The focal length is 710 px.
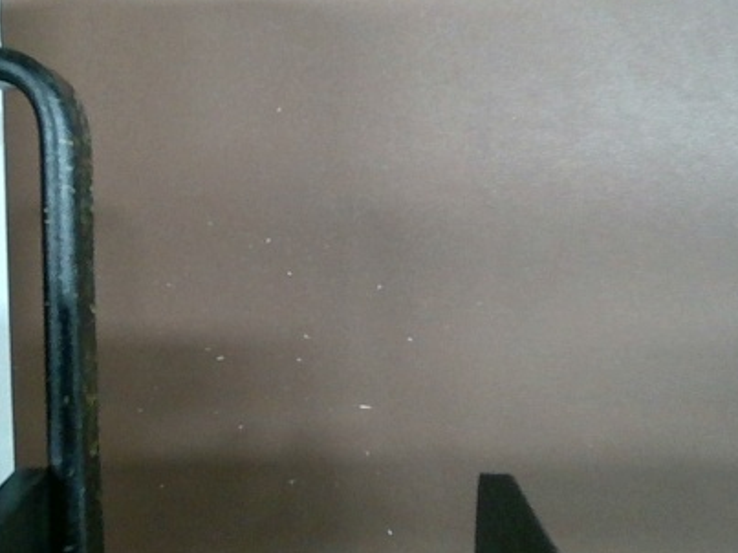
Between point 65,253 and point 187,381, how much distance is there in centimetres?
17.0

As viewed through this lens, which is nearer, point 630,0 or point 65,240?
point 65,240

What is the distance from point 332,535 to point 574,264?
14.9 cm

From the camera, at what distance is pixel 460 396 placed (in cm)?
29.5

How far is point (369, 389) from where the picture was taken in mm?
294

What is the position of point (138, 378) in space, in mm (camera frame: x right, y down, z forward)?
(-97, 43, 293)

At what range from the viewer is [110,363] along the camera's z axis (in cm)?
29.3

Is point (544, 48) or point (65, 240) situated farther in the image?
point (544, 48)

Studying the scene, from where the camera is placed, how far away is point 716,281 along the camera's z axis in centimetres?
29.4

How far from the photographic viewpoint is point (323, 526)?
0.976 feet

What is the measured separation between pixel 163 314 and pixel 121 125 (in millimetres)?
81

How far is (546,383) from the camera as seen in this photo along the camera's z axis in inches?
11.62

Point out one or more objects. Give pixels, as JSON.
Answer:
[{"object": "black wire handle", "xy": [65, 350]}]

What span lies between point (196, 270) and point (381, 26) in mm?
125

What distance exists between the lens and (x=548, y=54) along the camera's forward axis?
0.287m

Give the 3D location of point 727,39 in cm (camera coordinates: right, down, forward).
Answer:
(14.2, -9.4, 28.8)

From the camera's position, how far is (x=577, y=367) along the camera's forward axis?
295mm
